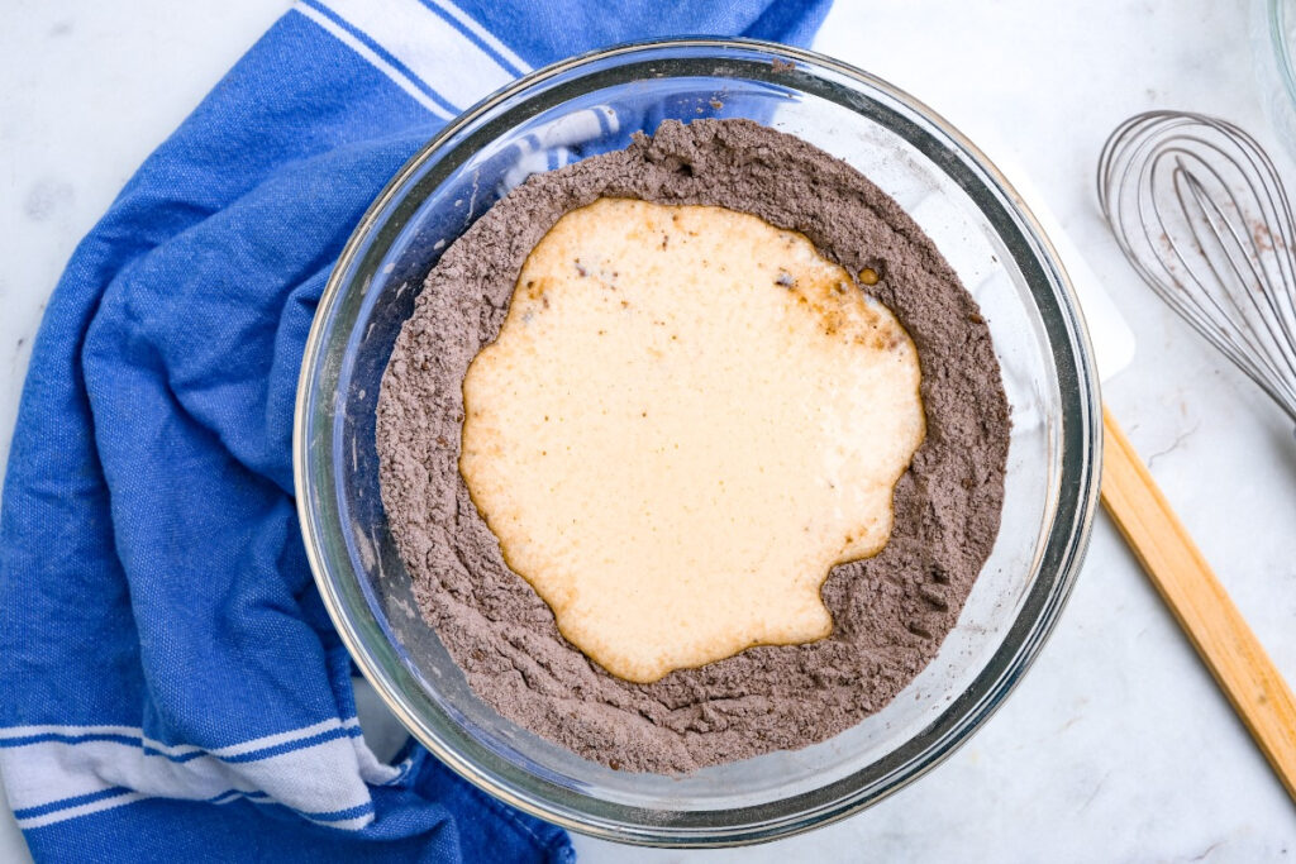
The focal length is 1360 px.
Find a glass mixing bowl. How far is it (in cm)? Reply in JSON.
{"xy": [605, 123], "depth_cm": 44.2}
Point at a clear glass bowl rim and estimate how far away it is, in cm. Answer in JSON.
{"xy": [830, 796], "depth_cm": 43.5}
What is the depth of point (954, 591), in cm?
43.2
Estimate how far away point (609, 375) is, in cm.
44.2
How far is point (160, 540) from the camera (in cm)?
45.4
